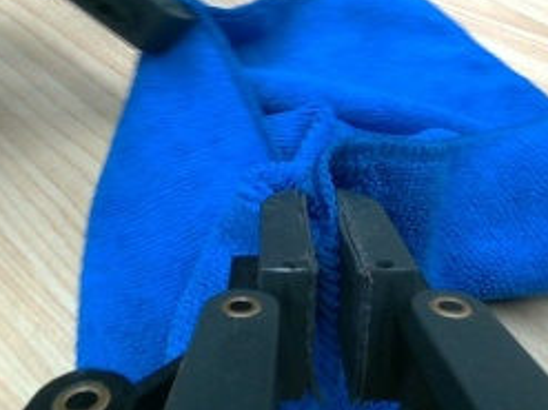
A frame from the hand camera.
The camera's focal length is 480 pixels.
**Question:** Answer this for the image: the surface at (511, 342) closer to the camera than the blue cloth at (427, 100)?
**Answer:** yes

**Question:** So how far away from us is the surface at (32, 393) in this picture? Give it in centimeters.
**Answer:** 14 cm

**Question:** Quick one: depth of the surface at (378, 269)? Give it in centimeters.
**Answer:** 8 cm

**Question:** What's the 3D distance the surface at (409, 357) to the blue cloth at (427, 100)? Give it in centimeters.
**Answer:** 15 cm

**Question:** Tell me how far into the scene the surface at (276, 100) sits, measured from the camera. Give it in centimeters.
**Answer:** 19 cm

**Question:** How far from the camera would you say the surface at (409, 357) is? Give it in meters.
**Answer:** 0.07 m

